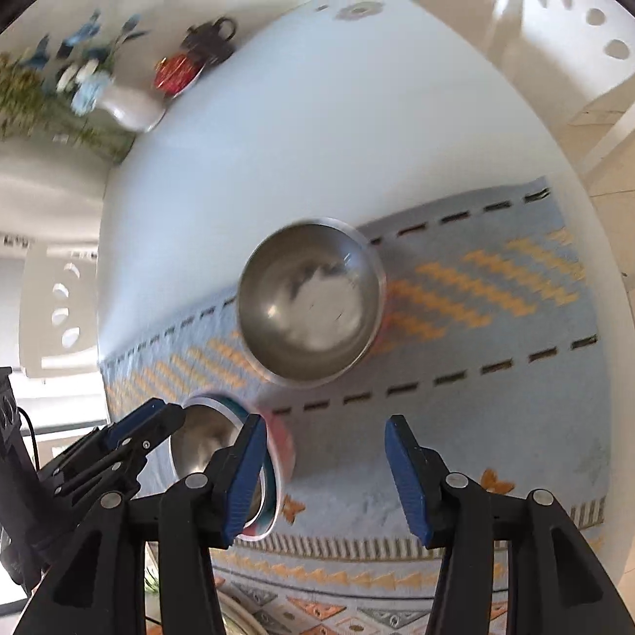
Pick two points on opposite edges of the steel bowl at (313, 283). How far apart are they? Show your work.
True size ≈ 11.3 cm
Edges: (311, 220), (311, 385)
Size in the image = 385 − 220 = 165 px
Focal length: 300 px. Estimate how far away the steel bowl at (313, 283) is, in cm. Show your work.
Distance = focal length × true size / size in the image = 300 × 11.3 / 165 = 20.5 cm
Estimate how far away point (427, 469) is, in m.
0.082
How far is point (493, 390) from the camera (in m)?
0.196
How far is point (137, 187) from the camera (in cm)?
43.4
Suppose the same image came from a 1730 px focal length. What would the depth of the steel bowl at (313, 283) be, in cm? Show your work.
Distance = focal length × true size / size in the image = 1730 × 11.3 / 165 = 118.5 cm
